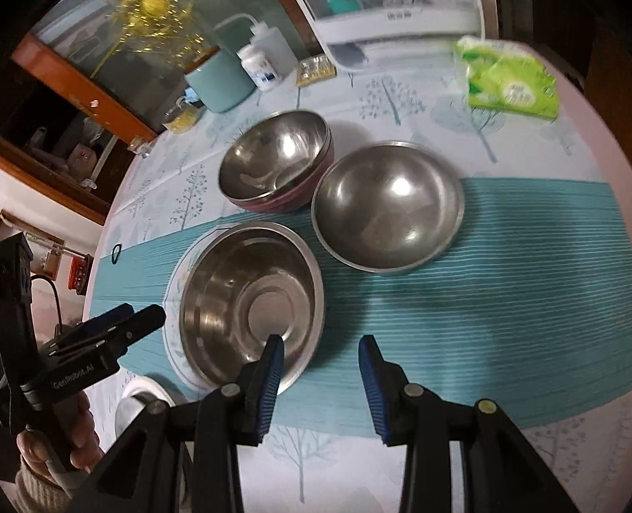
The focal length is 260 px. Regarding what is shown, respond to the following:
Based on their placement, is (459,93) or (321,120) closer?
(321,120)

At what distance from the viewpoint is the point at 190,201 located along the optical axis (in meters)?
0.36

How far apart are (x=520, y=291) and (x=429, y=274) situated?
8.1 cm

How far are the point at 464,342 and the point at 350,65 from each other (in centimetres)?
40.1

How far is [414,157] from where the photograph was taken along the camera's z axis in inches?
6.68

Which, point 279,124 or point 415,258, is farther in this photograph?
point 279,124

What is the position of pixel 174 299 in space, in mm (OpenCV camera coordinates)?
(-190, 54, 298)

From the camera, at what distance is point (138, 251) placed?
388mm

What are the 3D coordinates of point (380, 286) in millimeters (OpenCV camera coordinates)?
(53, 25, 203)

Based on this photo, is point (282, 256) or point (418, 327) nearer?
point (418, 327)

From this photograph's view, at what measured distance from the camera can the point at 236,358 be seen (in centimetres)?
21.8

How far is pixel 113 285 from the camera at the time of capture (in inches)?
15.81

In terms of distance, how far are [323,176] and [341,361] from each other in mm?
149

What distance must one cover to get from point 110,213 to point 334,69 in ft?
2.27

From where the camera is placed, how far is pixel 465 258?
0.18 m

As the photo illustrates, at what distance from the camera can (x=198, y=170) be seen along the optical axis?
15.20 inches

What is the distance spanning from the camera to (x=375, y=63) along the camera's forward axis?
0.992ft

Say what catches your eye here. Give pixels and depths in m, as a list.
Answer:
- basin (253,309): 0.239 m
- counter (507,280): 0.161 m
- pink-sided bowl (278,164): 0.255 m
- round steel bowl (388,206): 0.191 m
